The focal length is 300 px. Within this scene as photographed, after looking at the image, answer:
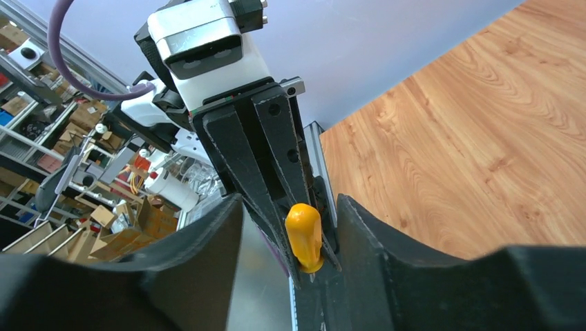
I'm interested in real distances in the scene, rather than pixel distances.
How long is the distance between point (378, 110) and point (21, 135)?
4.165m

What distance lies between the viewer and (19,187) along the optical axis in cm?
337.2

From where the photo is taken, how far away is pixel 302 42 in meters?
0.681

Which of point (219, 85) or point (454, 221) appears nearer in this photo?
point (219, 85)

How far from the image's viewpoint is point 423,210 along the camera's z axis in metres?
0.489

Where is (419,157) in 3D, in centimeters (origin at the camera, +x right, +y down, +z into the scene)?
(24.2, -1.2, 55.3)

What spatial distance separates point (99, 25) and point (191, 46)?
0.633 m

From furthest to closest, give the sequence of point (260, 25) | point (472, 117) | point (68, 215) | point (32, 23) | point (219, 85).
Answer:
point (68, 215) → point (32, 23) → point (472, 117) → point (219, 85) → point (260, 25)

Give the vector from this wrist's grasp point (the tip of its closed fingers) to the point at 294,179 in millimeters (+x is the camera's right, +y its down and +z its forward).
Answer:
(9, -8, 43)

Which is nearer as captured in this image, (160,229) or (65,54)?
(65,54)

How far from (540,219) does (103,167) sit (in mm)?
903

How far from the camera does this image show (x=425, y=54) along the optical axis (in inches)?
27.65

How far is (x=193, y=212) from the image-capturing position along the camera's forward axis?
0.986 m

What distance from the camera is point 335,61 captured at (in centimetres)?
71.5

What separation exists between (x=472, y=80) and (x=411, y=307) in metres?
0.642

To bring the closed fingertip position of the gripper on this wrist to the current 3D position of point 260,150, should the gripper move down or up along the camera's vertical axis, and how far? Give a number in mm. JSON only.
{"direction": "up", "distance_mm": 27}

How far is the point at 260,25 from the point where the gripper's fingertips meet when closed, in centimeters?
9.4

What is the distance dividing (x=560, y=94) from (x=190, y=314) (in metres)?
0.597

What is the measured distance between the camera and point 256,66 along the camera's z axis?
7.43 inches

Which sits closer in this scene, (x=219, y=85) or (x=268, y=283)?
(x=219, y=85)

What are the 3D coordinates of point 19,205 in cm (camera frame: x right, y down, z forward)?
(-310.6, 47.3, 336.5)

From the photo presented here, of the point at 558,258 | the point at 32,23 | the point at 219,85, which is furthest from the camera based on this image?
the point at 32,23

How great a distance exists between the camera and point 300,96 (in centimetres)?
78.5

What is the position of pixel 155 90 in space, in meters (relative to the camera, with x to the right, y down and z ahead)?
(-0.171, -0.094, 0.376)

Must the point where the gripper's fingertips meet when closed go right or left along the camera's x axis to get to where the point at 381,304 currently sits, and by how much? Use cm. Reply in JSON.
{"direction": "right", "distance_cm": 2.7}

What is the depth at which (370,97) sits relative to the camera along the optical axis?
78.1cm

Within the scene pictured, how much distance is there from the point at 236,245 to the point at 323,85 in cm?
68.8
